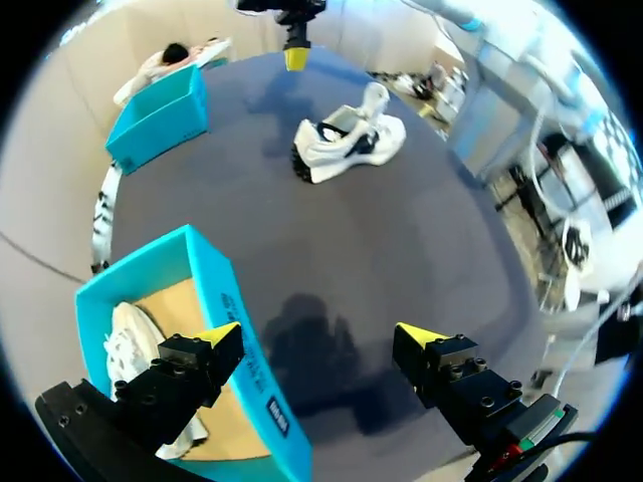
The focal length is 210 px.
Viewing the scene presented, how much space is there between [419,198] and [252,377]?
443 mm

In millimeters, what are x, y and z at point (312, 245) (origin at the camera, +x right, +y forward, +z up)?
(-12, 367, 0)

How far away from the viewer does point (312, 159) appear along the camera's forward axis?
36.3cm

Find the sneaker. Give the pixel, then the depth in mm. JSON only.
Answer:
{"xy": [347, 141], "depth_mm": 352}

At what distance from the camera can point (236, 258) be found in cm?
35.3

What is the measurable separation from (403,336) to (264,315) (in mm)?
265

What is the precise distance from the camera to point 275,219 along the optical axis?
0.383 m

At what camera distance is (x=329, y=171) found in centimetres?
40.2

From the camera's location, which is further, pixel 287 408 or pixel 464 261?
pixel 464 261

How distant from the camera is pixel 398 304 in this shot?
0.334 metres

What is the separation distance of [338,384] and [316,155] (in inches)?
15.35

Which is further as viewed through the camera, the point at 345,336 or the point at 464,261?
the point at 464,261

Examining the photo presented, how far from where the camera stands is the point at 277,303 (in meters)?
0.329

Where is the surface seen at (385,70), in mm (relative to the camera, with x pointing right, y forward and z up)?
(856, 1973, 2288)

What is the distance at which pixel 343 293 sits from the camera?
33.9cm

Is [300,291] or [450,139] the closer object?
[300,291]

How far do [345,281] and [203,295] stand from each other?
22.4cm

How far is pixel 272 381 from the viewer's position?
0.874ft
